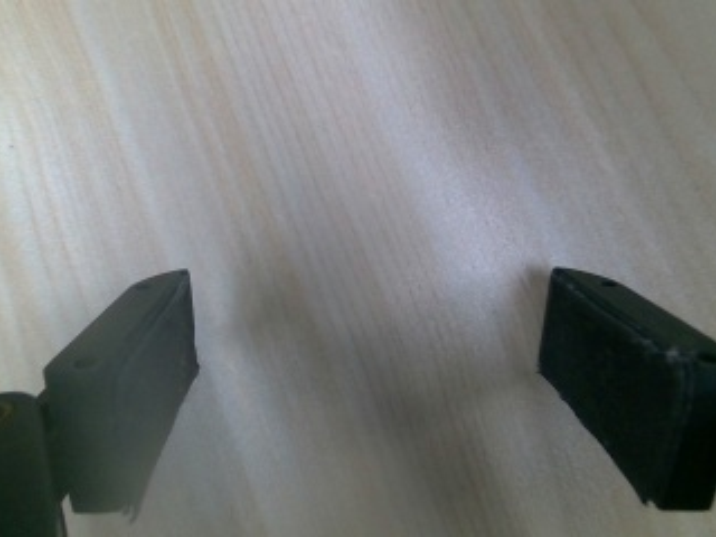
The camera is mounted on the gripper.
depth reading for the spot at (x=638, y=462) (inches): 2.8
distance between the spot at (x=437, y=309) and the spot at (x=139, y=74) (inches): 3.5
depth reading for the spot at (x=139, y=74) (inches): 4.4
